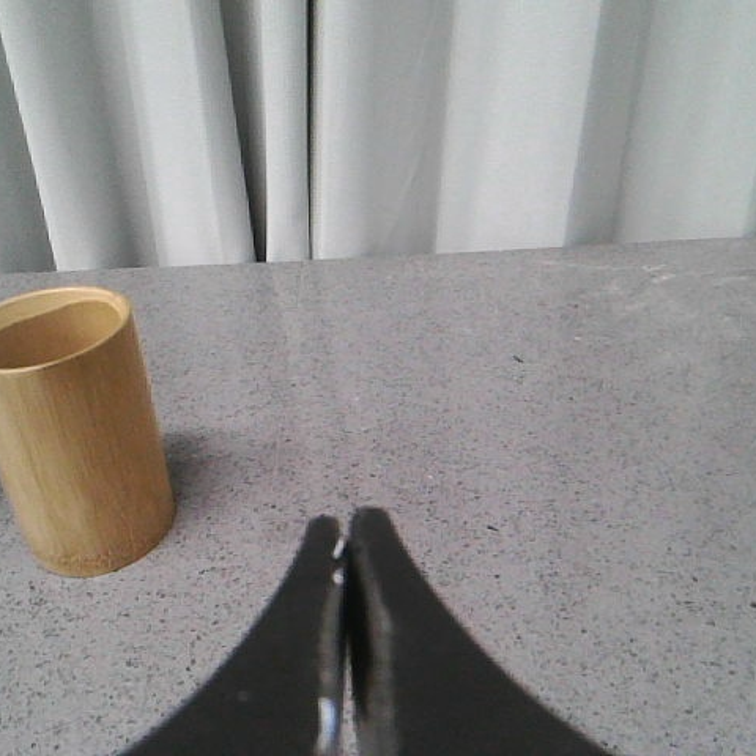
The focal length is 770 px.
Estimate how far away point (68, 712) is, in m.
0.338
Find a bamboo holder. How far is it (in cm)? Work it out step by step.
Position in the image: (93, 449)
Edges: (32, 292), (99, 574)
Apparent size = sqrt((99 - 32)^2 + (574 - 292)^2) = 290 px
Physical size ≈ 14.8 cm
Distance from the camera = focal length * physical size / apparent size = 770 * 14.8 / 290 = 39.3 cm
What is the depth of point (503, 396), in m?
0.520
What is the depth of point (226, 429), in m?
0.506
